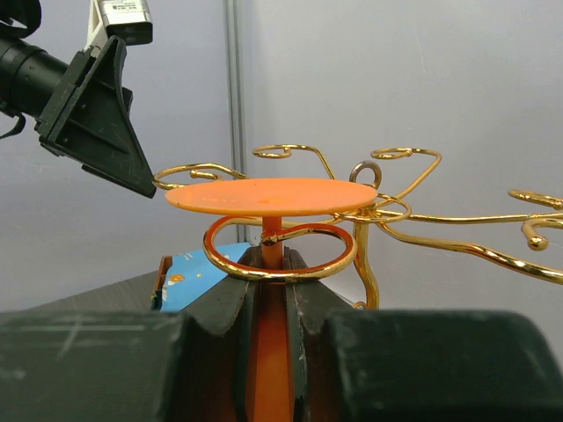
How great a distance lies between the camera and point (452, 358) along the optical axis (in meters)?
0.031

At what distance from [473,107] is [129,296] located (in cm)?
68.1

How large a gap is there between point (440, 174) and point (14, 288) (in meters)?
0.813

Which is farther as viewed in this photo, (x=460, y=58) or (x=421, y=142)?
(x=421, y=142)

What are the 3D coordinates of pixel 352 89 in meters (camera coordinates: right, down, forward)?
(0.129, -0.214, 0.587)

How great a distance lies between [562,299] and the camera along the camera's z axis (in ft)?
1.324

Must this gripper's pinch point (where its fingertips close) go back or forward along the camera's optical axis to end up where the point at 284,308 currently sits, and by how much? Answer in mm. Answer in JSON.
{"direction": "back", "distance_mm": 40}

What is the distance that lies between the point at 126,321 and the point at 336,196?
0.095 m

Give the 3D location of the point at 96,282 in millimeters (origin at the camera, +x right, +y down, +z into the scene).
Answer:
(-410, 154, 779)

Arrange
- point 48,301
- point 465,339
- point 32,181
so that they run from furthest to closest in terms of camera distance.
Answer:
point 48,301
point 32,181
point 465,339

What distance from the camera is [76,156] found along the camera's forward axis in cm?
26.6

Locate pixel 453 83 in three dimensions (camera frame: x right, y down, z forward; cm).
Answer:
(23.4, -17.4, 45.3)

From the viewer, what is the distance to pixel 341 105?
24.09 inches

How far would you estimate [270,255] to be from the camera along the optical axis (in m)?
0.121

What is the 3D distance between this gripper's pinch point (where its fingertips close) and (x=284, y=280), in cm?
4.6

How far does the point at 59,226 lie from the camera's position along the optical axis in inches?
27.92

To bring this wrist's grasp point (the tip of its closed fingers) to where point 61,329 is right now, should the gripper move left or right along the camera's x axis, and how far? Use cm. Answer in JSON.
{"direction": "left", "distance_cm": 1.9}

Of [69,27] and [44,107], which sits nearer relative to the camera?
[44,107]

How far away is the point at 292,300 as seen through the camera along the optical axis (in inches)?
3.51

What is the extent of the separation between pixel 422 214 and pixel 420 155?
9.1 cm

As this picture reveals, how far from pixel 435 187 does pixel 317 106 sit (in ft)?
0.909

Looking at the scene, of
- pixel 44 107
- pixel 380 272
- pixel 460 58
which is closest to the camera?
pixel 44 107

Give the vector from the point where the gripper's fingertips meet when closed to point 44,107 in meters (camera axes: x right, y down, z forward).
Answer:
(-0.194, -0.108, 0.138)

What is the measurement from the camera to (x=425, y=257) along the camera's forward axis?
0.540 meters

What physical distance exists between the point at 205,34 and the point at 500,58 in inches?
24.27

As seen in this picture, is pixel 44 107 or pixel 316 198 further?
pixel 44 107

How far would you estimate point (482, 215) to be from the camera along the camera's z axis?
458mm
